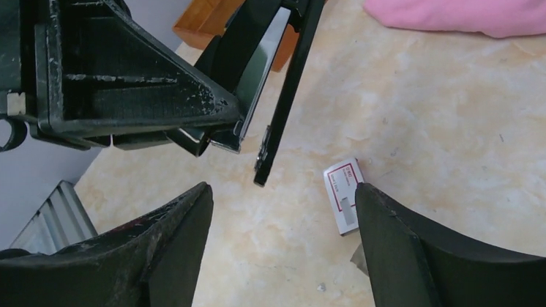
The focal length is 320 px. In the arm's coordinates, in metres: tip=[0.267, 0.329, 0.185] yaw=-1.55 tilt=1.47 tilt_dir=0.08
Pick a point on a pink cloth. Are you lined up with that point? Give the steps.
Pink cloth: pixel (500, 1)
Going straight down, the gripper lands at: (380, 263)
Gap right in the image ≈ 0.156 m
Gap up in the image ≈ 0.204 m
Image right, in the arm's axes = (cos(yaw), sin(yaw)) = (cos(-1.55), sin(-1.55)) = (0.021, -1.000)
Image up, in the arm's axes = (-sin(yaw), cos(yaw)) = (1.000, 0.021)
Move = gap right * image right + gap up * image up = 0.156 * (0.021, -1.000) + 0.204 * (1.000, 0.021) = (0.207, -0.152) m
Target = tip + move = (0.267, 0.329) + (0.207, -0.152) = (0.474, 0.177) m
Distance to move = sqrt(0.207^2 + (-0.152)^2) = 0.257 m
Lined up (within 0.02 m)? 0.257 >= 0.02, so no
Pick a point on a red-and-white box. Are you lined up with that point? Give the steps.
Red-and-white box: pixel (342, 175)
Going straight down, the gripper lands at: (380, 263)
Gap right in the image ≈ -0.021 m
Gap up in the image ≈ 0.082 m
Image right, in the arm's axes = (cos(yaw), sin(yaw)) = (cos(-1.55), sin(-1.55)) = (0.021, -1.000)
Image up, in the arm's axes = (-sin(yaw), cos(yaw)) = (1.000, 0.021)
Move = gap right * image right + gap up * image up = -0.021 * (0.021, -1.000) + 0.082 * (1.000, 0.021) = (0.082, 0.023) m
Target = tip + move = (0.267, 0.329) + (0.082, 0.023) = (0.349, 0.352) m
Distance to move = sqrt(0.082^2 + 0.023^2) = 0.085 m
Lined up (within 0.02 m)? 0.085 >= 0.02, so no
